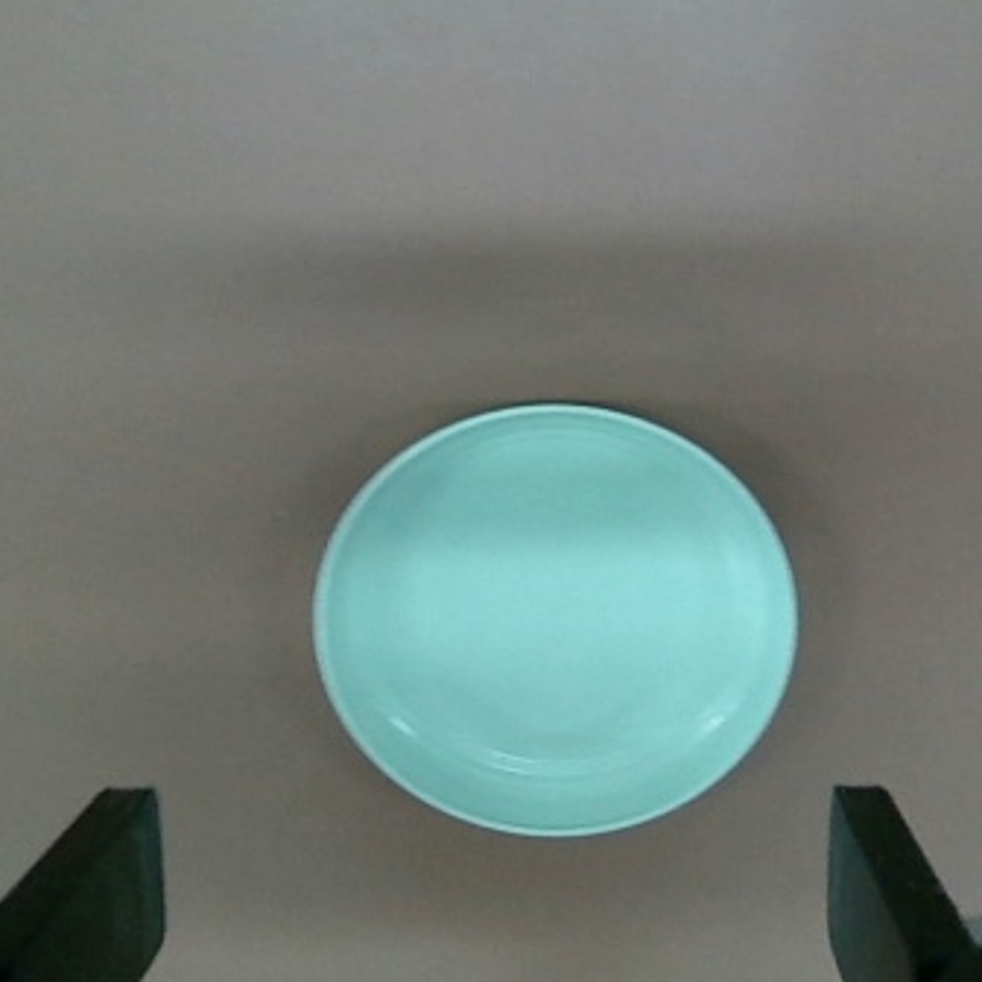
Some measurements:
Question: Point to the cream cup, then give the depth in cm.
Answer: No cream cup in this image.

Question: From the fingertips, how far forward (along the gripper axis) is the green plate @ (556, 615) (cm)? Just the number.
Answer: 32.3

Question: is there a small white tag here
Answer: No.

